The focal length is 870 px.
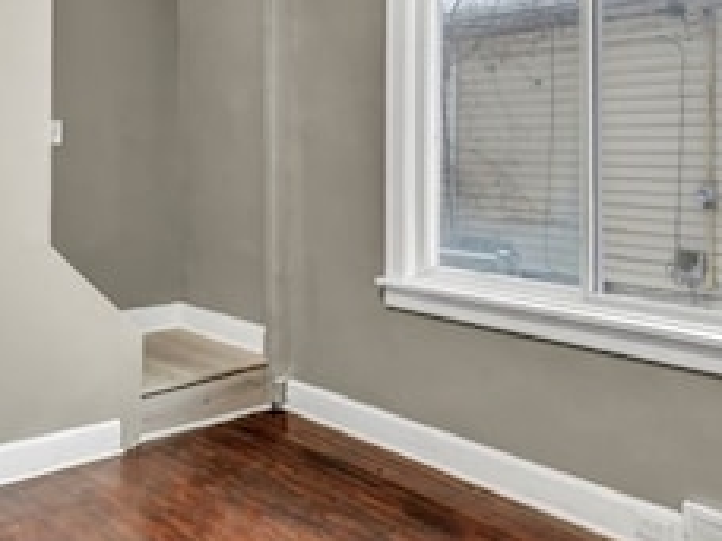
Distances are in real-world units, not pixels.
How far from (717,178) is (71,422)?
2.63 meters

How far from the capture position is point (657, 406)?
286cm

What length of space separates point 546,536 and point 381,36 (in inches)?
83.1

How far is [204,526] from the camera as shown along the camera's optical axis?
3.07m

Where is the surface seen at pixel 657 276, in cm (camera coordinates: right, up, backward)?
(100, -1, -296)

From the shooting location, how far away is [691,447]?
2773mm

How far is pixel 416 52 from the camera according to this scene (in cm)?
363

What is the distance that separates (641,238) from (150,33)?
312 cm

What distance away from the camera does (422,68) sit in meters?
3.65

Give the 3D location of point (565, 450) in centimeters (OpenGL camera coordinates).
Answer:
(72, -62, -314)

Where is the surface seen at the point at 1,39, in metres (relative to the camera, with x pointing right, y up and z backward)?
(-1.40, 0.91, -3.30)

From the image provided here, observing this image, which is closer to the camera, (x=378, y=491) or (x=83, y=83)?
(x=378, y=491)

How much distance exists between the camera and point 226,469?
3586 mm

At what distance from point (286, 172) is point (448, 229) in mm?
999

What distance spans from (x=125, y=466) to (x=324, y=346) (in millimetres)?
1058

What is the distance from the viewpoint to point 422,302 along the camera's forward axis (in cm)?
363

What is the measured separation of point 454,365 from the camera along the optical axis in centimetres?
353

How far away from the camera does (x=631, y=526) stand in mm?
2930

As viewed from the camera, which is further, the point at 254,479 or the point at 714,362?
the point at 254,479

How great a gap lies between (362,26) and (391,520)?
208 cm

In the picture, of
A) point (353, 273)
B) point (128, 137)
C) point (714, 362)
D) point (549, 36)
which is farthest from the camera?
point (128, 137)

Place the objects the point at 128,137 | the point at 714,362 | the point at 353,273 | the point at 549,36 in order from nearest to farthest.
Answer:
the point at 714,362, the point at 549,36, the point at 353,273, the point at 128,137
